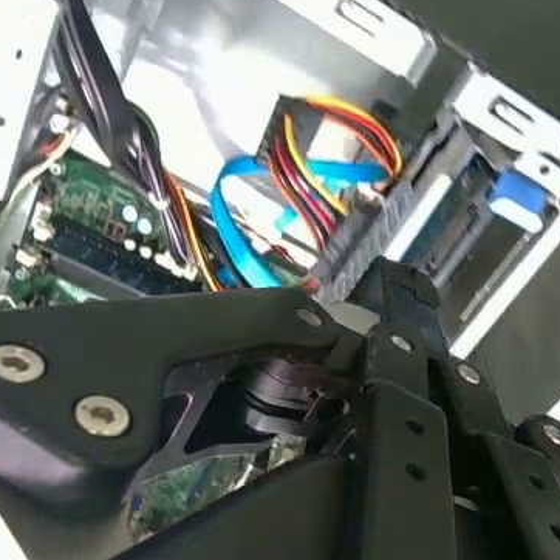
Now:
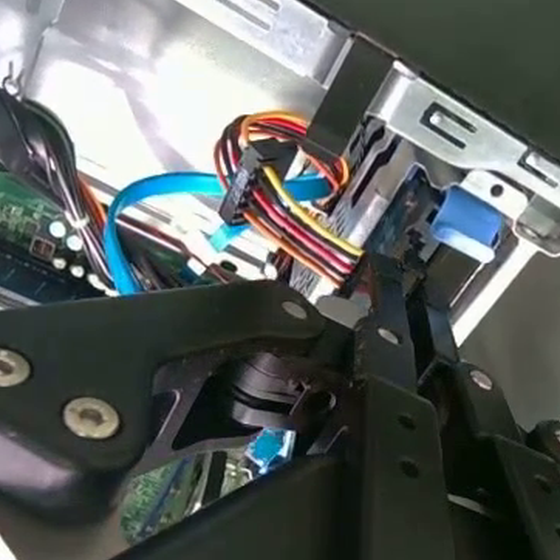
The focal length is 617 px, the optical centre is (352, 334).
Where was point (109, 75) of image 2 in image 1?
[179, 74]
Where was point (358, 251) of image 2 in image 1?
[427, 220]
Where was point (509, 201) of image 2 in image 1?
[554, 179]
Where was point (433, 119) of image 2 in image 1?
[498, 110]
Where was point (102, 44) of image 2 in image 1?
[174, 47]
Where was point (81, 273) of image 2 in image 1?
[148, 254]
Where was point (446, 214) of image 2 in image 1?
[500, 190]
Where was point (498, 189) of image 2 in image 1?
[545, 168]
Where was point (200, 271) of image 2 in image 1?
[262, 252]
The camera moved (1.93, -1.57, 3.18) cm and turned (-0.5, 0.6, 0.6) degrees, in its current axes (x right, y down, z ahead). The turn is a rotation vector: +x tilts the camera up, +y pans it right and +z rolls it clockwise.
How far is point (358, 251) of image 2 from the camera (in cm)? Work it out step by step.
Match in image 1: (427, 220)
Lens distortion: small
Corrected for the turn = (427, 220) rotated by (0.5, -0.6, -0.6) degrees = (419, 214)
Shift in x = 419 - 358 = 61 px
Pixels from centre = 419 - 352 = 67 px
Depth = (focal length * move right - pixels from centre * move ahead) / shift = (617 * 1.93 - 67 * 3.18) / 61 = (1190.81 - 213.06) / 61 = 977.75 / 61 = 16.0 cm
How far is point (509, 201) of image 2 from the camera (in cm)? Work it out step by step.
Match in image 1: (554, 179)
Lens distortion: small
Corrected for the turn = (554, 179) rotated by (0.5, -0.6, -0.6) degrees = (546, 172)
Shift in x = 546 - 509 = 37 px
Pixels from centre = 546 - 352 = 194 px
Depth = (focal length * move right - pixels from centre * move ahead) / shift = (617 * 1.93 - 194 * 3.18) / 37 = (1190.81 - 616.92) / 37 = 573.89 / 37 = 15.5 cm
